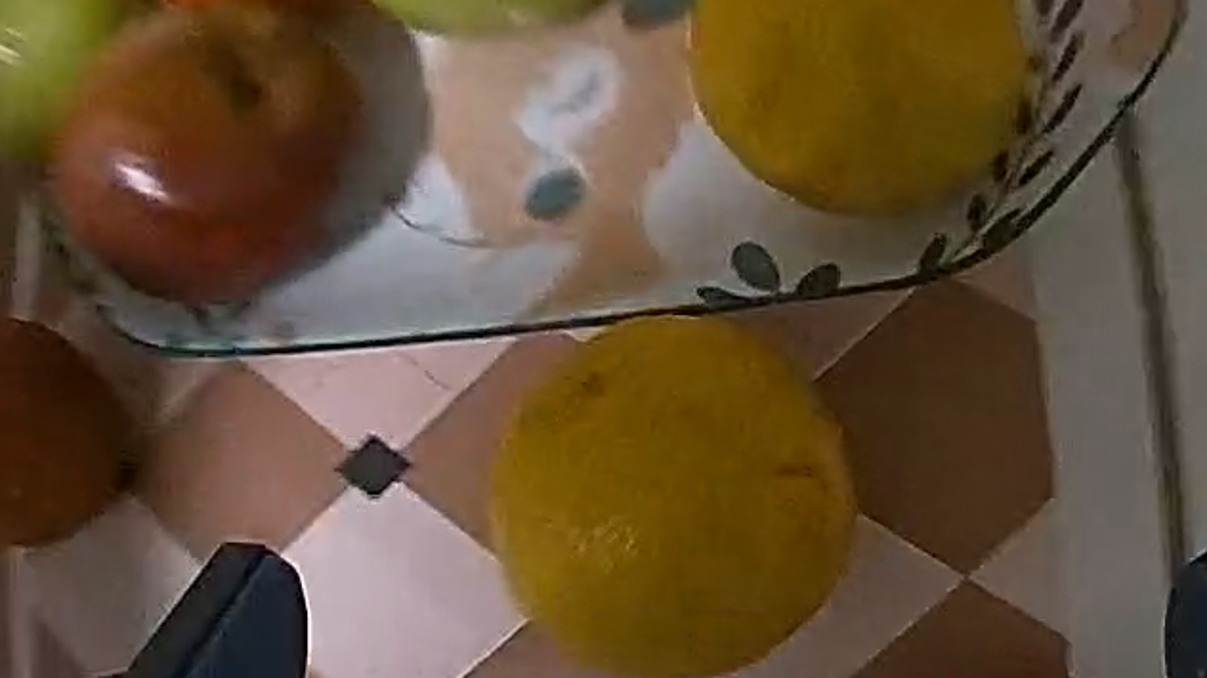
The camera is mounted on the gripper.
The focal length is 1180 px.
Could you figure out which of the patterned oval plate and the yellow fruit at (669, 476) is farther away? the patterned oval plate
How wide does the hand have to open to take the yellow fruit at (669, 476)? 0.058 meters
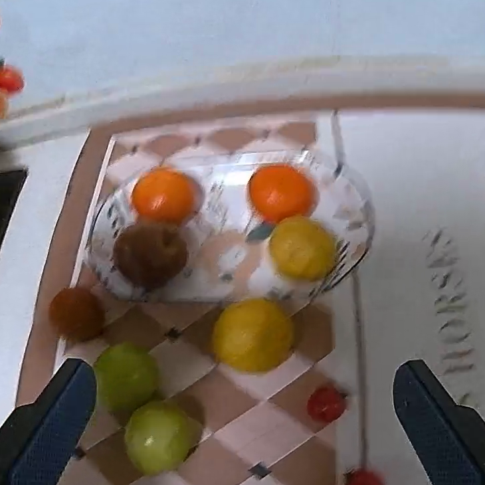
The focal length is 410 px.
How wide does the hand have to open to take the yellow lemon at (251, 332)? 0.062 meters
